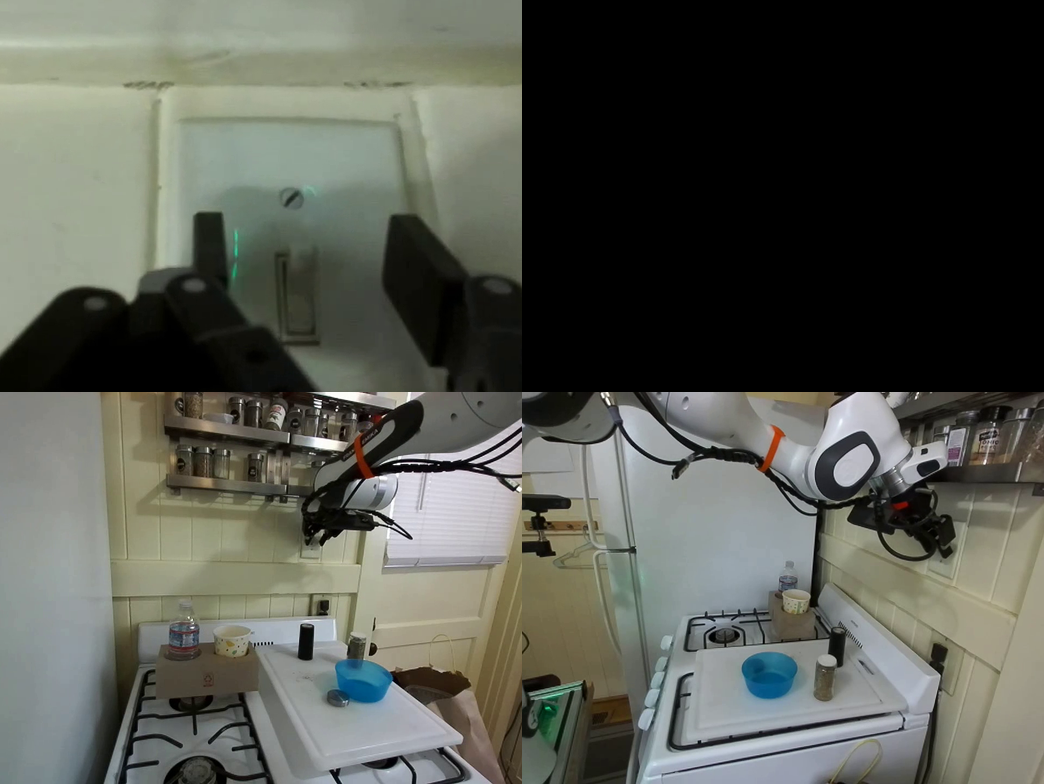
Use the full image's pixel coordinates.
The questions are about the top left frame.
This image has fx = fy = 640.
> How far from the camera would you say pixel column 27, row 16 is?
20 centimeters
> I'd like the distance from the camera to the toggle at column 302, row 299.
18 centimeters
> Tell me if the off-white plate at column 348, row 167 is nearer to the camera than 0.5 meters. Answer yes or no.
yes
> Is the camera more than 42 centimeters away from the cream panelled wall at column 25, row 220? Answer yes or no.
no
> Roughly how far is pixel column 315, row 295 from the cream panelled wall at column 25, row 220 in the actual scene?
9 centimeters
